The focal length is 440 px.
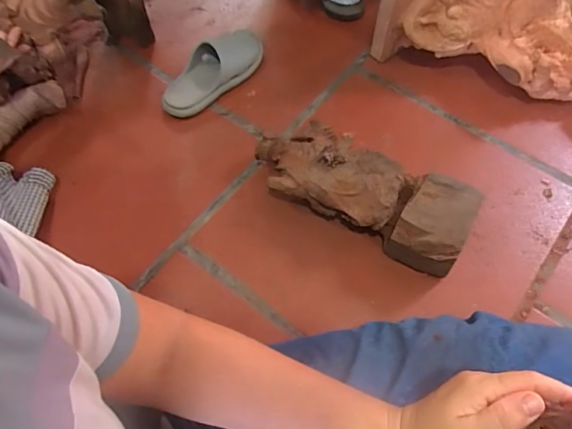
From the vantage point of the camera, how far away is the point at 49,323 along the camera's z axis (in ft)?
0.817

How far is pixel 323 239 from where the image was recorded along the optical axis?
745mm

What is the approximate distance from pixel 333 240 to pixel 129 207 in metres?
0.365

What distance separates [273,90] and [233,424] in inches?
26.81

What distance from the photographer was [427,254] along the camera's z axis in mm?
633

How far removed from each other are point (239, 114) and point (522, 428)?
2.445 feet

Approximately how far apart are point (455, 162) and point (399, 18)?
0.931 feet

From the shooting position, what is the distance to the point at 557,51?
0.786m

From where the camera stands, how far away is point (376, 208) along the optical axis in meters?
0.677

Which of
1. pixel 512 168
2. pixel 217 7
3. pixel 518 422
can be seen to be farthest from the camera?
pixel 217 7

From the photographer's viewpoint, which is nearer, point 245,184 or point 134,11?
point 245,184

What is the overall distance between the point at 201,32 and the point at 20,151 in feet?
1.444

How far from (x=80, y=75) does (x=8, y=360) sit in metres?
0.865

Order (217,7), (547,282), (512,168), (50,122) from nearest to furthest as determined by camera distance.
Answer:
(547,282) → (512,168) → (50,122) → (217,7)

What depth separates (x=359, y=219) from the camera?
68.0cm

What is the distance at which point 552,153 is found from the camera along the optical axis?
0.791 m

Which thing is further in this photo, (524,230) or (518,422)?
(524,230)

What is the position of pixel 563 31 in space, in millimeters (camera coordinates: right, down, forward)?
(519, -342, 789)

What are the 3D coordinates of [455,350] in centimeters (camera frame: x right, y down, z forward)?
(16.8, 13.4, 42.5)

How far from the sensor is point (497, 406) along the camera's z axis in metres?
0.295

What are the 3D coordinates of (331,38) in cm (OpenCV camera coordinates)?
(9.9, -38.2, 95.1)

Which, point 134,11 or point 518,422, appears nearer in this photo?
point 518,422

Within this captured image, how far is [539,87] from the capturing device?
0.785 metres
